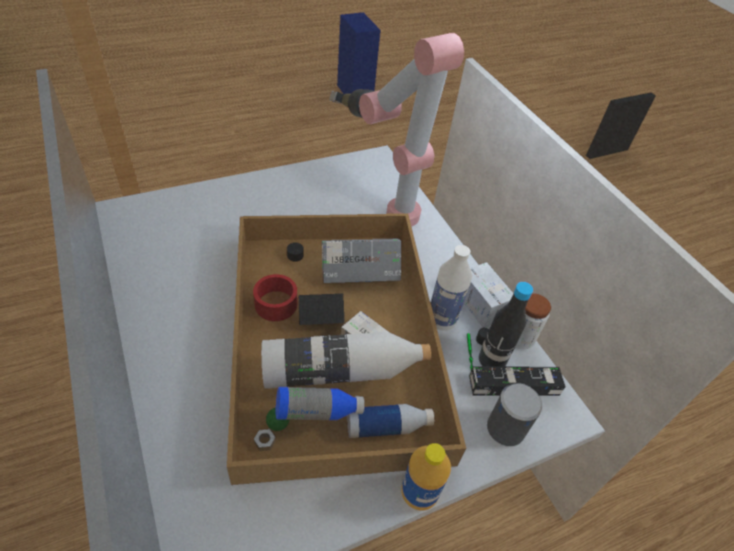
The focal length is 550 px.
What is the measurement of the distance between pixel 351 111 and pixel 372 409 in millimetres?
748

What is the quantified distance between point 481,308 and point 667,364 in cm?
41.0

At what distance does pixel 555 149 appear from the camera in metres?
1.320

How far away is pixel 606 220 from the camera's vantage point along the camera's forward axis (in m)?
1.229

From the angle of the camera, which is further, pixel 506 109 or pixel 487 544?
pixel 487 544

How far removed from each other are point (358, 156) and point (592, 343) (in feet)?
2.668

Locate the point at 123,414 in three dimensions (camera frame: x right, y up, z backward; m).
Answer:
(-0.384, -0.219, -0.869)

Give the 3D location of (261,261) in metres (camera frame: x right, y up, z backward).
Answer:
(-0.246, 0.033, -1.291)

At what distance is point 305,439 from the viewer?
100.5cm

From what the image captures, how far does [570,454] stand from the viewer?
1.580 meters

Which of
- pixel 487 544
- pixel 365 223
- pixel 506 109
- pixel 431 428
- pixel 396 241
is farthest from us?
pixel 487 544

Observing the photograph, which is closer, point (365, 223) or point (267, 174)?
point (365, 223)

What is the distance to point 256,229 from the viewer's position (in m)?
1.308

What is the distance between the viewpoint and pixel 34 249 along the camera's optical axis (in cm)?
225.8

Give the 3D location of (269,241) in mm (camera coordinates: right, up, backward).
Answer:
(-237, 83, -1337)

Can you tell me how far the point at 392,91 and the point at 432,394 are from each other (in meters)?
0.645

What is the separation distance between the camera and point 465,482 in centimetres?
97.9

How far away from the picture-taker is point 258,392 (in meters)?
1.061

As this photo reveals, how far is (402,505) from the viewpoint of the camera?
37.14 inches

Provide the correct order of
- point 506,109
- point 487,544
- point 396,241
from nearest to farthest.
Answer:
1. point 396,241
2. point 506,109
3. point 487,544

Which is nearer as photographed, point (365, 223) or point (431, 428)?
point (431, 428)

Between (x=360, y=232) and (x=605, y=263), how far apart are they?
1.888 ft

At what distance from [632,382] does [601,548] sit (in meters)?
0.684
